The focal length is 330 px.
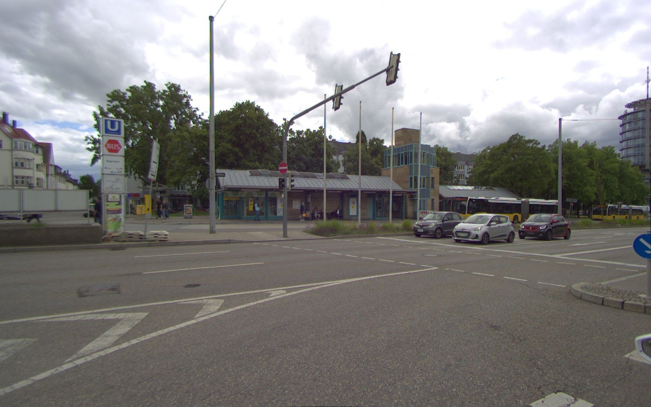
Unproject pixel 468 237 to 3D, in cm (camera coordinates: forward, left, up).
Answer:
(1643, -691, -148)

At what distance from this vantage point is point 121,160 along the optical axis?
1399 centimetres

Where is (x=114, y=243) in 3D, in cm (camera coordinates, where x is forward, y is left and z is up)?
(1230, 788, -131)

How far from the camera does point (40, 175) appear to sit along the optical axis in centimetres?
6749

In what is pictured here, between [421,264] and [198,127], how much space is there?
49179mm

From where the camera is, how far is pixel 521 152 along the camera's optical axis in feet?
183

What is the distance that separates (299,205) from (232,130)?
22338 mm

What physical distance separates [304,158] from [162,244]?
4060 cm

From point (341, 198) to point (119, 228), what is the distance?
22.9 meters

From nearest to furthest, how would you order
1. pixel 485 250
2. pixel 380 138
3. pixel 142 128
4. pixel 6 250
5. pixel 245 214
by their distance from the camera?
pixel 6 250 → pixel 485 250 → pixel 245 214 → pixel 142 128 → pixel 380 138

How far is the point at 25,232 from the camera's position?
36.9 ft

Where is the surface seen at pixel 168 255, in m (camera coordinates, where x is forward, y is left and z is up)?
(9.48, 4.55, -1.36)

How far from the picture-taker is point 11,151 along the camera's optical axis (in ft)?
198

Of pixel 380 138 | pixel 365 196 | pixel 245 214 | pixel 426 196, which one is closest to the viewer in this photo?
pixel 245 214

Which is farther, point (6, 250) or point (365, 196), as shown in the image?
point (365, 196)

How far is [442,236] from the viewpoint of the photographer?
19217 millimetres

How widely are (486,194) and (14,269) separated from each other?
169 feet

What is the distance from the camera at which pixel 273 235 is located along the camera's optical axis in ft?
54.1

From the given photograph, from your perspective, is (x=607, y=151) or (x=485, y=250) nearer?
(x=485, y=250)

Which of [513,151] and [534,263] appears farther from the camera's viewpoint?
[513,151]

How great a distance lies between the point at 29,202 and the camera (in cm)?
1279

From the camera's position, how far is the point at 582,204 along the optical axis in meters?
68.8

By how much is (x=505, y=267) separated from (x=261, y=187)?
24.6 metres
